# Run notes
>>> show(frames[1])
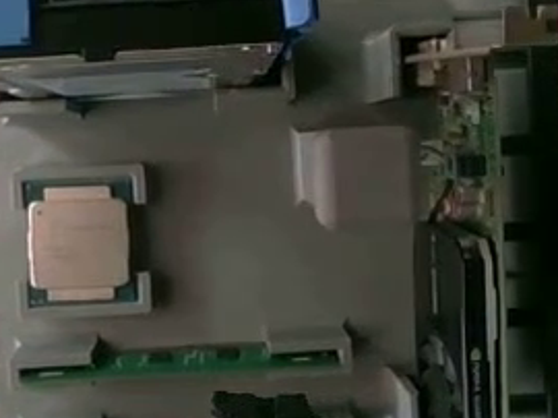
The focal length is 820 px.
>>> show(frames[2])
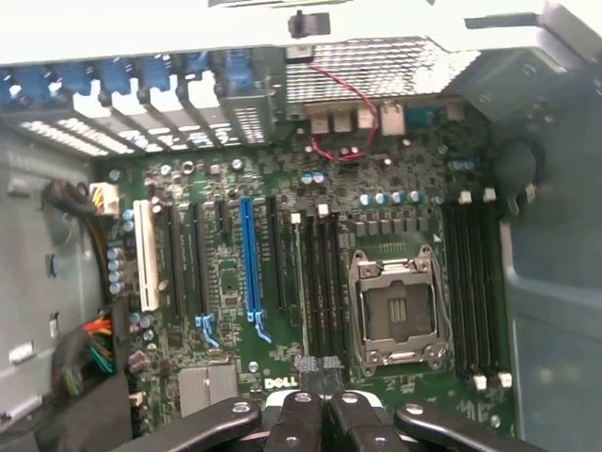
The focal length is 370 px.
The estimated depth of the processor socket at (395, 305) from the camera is 30.7 cm.
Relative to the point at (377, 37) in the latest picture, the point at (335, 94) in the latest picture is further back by 10.6 cm.
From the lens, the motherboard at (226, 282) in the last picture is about 30.7 cm away.
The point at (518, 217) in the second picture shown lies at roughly 29.2 cm from the camera.
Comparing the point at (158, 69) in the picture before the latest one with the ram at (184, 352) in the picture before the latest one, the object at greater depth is the ram at (184, 352) in the picture before the latest one.
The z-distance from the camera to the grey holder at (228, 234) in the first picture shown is 36.9 cm.
